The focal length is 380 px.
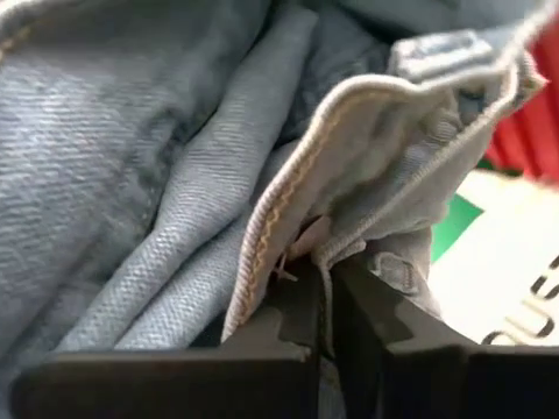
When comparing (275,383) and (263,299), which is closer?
(275,383)

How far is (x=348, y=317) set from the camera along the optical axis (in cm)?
7.7

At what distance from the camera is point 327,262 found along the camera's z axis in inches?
3.65

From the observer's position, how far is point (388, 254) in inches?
3.94

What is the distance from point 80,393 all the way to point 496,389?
0.039m

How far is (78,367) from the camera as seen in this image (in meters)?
0.034

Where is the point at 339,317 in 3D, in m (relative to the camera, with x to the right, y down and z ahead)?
(0.013, 0.024, 0.084)

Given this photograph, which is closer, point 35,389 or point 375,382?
point 35,389

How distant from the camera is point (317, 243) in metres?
0.091

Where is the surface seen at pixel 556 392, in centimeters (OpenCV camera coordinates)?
(2.6, 1.7, 3.5)

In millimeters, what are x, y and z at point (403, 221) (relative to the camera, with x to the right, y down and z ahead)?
(31, 3, 94)

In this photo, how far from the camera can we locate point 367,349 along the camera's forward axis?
0.066 meters

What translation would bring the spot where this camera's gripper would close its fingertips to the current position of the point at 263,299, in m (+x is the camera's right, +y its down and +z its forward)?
(-0.014, -0.001, -0.035)

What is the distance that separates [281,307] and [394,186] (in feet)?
0.124

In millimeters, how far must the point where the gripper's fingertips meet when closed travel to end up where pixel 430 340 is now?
52

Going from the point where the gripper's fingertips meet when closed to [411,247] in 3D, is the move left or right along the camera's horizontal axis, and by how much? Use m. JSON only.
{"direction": "right", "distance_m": 0.026}

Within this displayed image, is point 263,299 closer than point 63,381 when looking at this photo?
No

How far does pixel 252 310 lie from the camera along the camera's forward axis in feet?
0.226

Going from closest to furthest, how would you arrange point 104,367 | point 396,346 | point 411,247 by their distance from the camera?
point 104,367, point 396,346, point 411,247

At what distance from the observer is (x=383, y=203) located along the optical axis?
86mm

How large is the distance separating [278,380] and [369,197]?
6.0 cm

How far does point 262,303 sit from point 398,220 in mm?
41

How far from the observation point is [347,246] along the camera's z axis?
0.091 m

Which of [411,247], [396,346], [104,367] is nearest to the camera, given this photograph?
[104,367]
